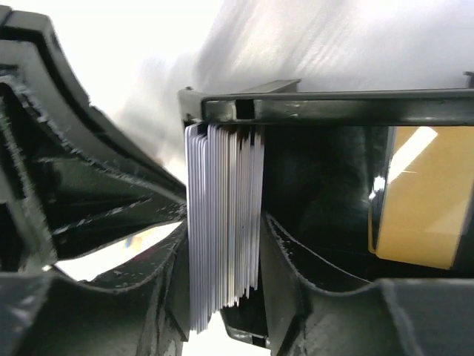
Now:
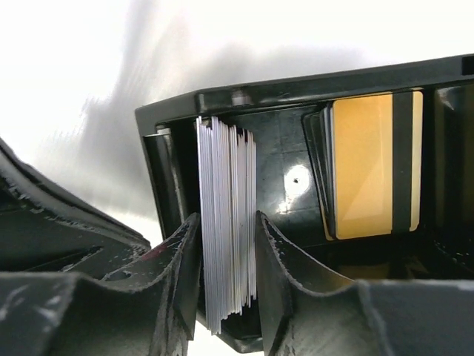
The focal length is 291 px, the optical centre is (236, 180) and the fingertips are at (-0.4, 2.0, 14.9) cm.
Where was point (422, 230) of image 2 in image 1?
out of view
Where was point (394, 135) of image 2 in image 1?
out of view
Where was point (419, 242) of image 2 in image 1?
out of view
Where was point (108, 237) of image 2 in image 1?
[156, 192]
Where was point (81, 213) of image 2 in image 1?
[135, 165]
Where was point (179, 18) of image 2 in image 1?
out of view
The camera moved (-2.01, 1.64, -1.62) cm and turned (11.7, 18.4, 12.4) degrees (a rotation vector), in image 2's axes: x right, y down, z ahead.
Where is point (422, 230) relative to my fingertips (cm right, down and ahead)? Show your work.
Match in image 1: out of view, so can't triangulate
Depth by eye ≈ 17.4 cm
Right of the camera = (x - centre x) × depth / focal length = (422 - 236) × 17.4 / 291 = 11.1 cm
Down from the camera = (y - centre y) × depth / focal length = (230 - 180) × 17.4 / 291 = 3.0 cm
From the fingertips = (right, down, depth) - fingertips = (11.1, 3.0, 17.4) - (-0.4, 2.0, 14.9) = (11.5, 1.0, 2.5) cm
Would the fingertips close on that exact spot? no
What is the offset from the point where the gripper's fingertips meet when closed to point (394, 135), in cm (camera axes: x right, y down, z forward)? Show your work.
Match in image 1: out of view, so can't triangulate
Depth by eye ≈ 15.6 cm
Right of the camera = (x - centre x) × depth / focal length = (394 - 236) × 15.6 / 291 = 8.5 cm
Down from the camera = (y - centre y) × depth / focal length = (135 - 180) × 15.6 / 291 = -2.4 cm
From the fingertips = (right, down, depth) - fingertips = (8.5, -2.4, 15.6) - (-0.4, 2.0, 14.9) = (8.9, -4.4, 0.7) cm
Would the fingertips close on that exact spot? no
